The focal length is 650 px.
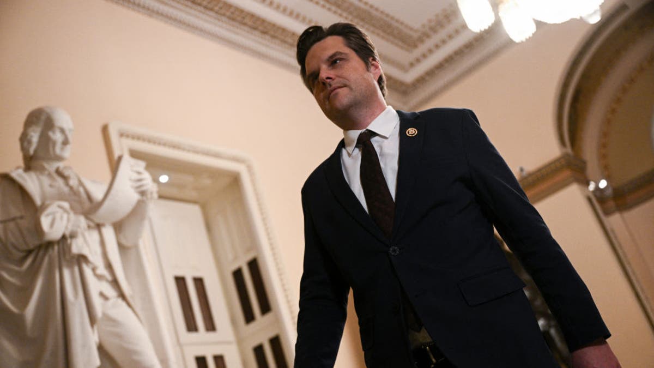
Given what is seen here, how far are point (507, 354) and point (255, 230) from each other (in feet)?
13.6

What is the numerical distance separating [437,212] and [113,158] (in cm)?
352

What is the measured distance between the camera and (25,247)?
325 cm

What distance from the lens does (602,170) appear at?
25.9ft

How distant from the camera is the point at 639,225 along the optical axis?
25.7 feet

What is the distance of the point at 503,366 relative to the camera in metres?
1.21

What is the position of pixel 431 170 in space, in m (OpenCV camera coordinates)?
(0.24, -0.03, 1.45)

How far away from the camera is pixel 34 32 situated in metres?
4.66

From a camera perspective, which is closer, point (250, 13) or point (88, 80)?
point (88, 80)

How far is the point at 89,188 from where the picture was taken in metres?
3.56

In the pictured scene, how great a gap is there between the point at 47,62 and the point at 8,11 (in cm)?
45

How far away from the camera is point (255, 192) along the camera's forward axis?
543 centimetres

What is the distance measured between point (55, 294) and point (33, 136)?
89 cm

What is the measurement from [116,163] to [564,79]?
5.27 meters

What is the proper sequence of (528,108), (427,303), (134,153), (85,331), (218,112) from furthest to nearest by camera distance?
(528,108)
(218,112)
(134,153)
(85,331)
(427,303)

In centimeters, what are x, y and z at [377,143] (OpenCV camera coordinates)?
(13, -10, 161)

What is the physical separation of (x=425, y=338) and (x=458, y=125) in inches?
20.3

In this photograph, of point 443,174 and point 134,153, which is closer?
point 443,174

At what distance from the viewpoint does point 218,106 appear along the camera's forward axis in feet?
18.8

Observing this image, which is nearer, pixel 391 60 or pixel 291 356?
pixel 291 356

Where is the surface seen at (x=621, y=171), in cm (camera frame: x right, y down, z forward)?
(364, -16, 798)

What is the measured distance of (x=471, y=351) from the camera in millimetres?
1227

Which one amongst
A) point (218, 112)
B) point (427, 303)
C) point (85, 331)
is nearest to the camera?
point (427, 303)
